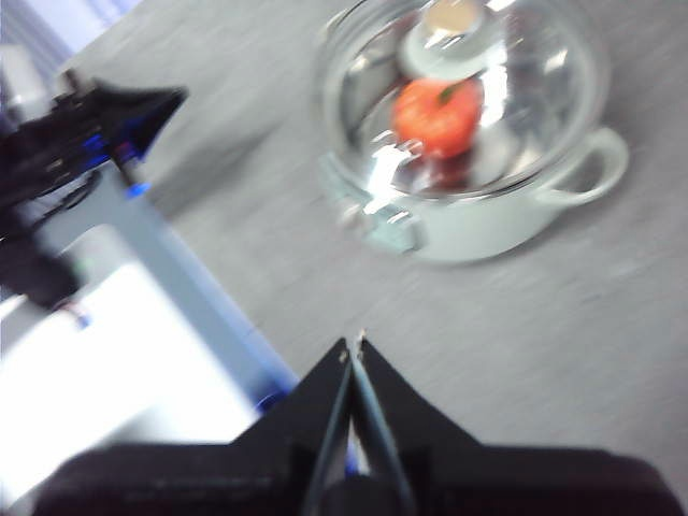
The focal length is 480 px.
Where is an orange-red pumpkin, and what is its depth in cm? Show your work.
Location: (435, 116)
Edge pixels: (391, 119), (479, 119)
Apparent span = 479 - 391 = 88 px
Actual span: about 8.4 cm
Depth = focal length * actual span / apparent span = 480 * 8.4 / 88 = 45.8 cm
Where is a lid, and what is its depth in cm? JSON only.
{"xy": [538, 65], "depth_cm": 46.0}
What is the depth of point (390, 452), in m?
0.080
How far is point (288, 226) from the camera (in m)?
0.552
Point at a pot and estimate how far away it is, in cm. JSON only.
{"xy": [474, 231], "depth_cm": 40.7}
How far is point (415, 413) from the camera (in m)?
0.089
